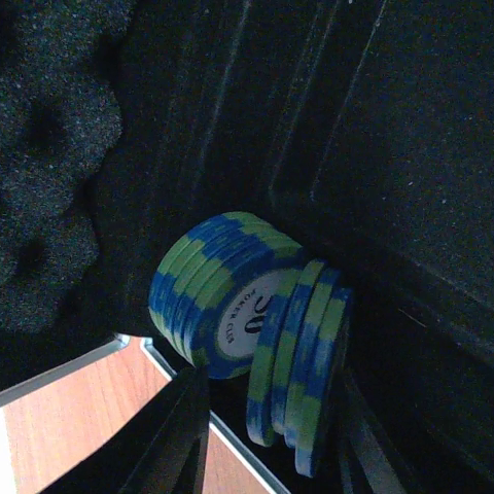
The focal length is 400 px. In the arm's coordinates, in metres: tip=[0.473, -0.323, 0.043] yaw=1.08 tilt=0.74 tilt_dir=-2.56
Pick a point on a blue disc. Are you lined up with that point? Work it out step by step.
Blue disc: at (323, 288)
Going straight down, the gripper lands at: (273, 394)
Gap right in the image ≈ 0.011 m
Gap up in the image ≈ 0.026 m
Image right, in the arm's axes = (cos(yaw), sin(yaw)) = (cos(1.08), sin(1.08)) = (0.471, 0.882)
Image up, in the arm's axes = (-sin(yaw), cos(yaw)) = (-0.882, 0.471)
Move = gap right × image right + gap up × image up = 0.011 × (0.471, 0.882) + 0.026 × (-0.882, 0.471) = (-0.018, 0.022) m
New position = tip + move = (0.473, -0.323) + (-0.018, 0.022) = (0.455, -0.301) m
Distance to move = √((-0.018)² + 0.022²) = 0.028 m
Lined up (within 0.02 m)? 0.028 ≥ 0.02, so no
